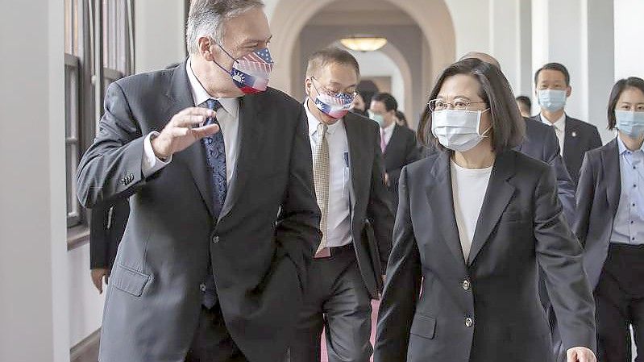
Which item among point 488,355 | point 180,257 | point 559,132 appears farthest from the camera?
point 559,132

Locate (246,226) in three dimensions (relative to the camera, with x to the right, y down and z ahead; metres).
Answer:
(-0.21, 0.12, 2.66)

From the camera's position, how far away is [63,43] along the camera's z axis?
503cm

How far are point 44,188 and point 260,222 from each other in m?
2.38

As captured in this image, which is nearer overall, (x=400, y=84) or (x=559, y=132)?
(x=559, y=132)

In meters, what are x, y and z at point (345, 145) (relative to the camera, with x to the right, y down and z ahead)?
(0.11, -0.16, 4.53)

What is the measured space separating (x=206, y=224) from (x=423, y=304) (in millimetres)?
879

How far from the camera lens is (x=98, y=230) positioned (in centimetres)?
455

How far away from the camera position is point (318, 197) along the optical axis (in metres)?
4.39

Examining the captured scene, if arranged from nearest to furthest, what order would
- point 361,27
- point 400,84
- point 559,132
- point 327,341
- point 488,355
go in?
point 488,355 → point 327,341 → point 559,132 → point 361,27 → point 400,84

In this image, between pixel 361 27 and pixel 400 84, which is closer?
pixel 361 27

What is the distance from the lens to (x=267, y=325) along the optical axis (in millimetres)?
2709

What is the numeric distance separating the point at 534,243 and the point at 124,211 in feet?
7.42

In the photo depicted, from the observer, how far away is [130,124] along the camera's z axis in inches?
102

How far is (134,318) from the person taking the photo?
2.60m

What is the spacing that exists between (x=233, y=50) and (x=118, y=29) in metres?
5.41

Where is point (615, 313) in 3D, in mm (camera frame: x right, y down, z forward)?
(1383, 623, 4621)

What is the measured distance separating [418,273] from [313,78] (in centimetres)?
164

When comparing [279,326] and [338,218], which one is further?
[338,218]

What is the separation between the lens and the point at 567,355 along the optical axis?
298cm

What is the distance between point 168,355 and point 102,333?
25 cm

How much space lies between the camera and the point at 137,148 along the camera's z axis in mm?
2369

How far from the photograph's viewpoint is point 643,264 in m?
4.64
